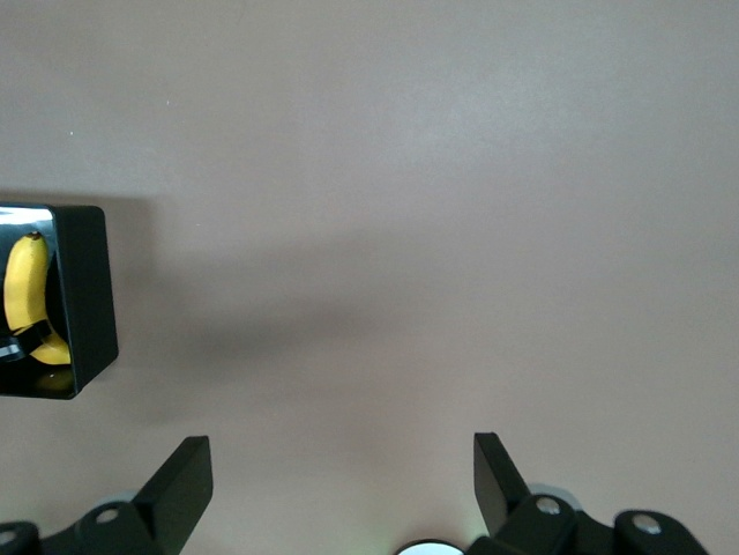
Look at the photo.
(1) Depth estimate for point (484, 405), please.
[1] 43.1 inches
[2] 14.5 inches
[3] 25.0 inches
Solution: [3]
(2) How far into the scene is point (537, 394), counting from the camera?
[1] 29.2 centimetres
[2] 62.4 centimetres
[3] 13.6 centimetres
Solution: [2]
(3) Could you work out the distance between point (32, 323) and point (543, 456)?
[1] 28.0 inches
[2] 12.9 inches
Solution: [1]
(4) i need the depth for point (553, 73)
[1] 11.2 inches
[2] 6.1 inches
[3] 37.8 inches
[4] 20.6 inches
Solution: [4]
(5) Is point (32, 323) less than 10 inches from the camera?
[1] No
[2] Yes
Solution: [1]
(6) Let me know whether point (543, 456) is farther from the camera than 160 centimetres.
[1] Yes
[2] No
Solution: [2]
